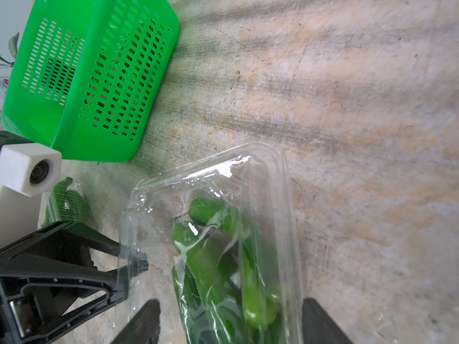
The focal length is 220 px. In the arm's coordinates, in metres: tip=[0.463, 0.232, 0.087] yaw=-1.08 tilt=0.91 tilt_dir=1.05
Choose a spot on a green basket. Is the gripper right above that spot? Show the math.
Green basket: at (97, 47)
Where the gripper would land: (287, 294)
Offset right in the picture ≈ -0.139 m
Offset up in the picture ≈ 0.197 m
Picture right, in the arm's axes = (cos(yaw), sin(yaw)) = (cos(-1.08), sin(-1.08)) = (0.471, -0.882)
Picture up, in the arm's axes = (-sin(yaw), cos(yaw)) = (0.882, 0.471)
Move = offset right · picture right + offset up · picture up = -0.139 · (0.471, -0.882) + 0.197 · (0.882, 0.471) = (0.108, 0.215) m
Target = tip + move = (0.463, 0.232) + (0.108, 0.215) = (0.571, 0.447) m
Length of the move = √(0.108² + 0.215²) = 0.241 m
Lined up (within 0.02 m)? 0.241 ≥ 0.02, so no
